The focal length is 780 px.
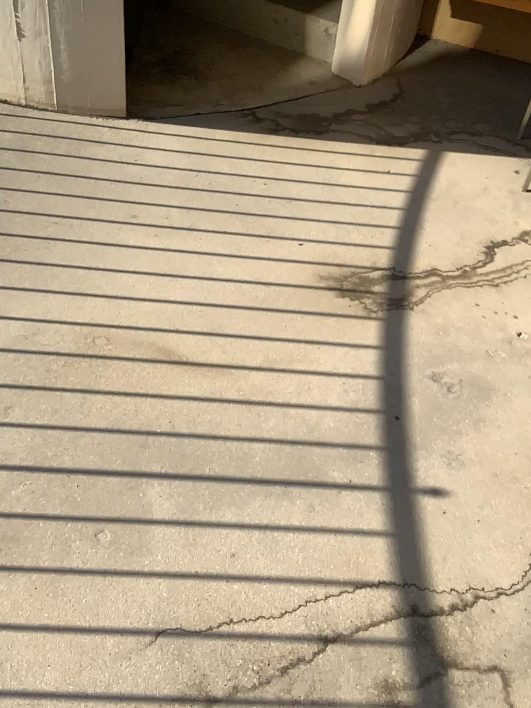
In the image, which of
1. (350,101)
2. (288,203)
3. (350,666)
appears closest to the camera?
(350,666)

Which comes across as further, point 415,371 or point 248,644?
point 415,371

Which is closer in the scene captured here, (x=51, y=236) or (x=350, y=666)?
(x=350, y=666)

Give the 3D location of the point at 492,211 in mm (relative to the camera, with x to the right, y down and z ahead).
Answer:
(826, -520, 2830)

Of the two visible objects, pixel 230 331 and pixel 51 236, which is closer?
pixel 230 331

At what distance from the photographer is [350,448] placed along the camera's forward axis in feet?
6.32

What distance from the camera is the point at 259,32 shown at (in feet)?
12.2

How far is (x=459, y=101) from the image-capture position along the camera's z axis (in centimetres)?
350

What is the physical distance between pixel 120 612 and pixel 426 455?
83cm

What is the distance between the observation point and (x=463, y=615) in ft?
5.33

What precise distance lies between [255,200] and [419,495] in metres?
1.29

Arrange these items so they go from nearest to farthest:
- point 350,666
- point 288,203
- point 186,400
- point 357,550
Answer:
point 350,666
point 357,550
point 186,400
point 288,203

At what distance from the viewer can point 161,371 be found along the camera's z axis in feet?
6.74

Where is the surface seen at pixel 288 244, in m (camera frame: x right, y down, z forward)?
(0.07, -0.36, 2.54)

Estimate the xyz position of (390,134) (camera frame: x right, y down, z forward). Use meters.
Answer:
(0.51, -0.90, 3.21)

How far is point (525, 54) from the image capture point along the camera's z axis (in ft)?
12.6

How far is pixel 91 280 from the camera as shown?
7.51 feet

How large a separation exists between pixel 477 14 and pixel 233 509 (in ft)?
9.53

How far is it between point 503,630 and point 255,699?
539mm

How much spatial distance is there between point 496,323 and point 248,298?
0.75 meters

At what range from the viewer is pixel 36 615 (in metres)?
1.52

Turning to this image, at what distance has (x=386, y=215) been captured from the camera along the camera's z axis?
2729 mm

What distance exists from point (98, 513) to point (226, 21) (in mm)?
2849
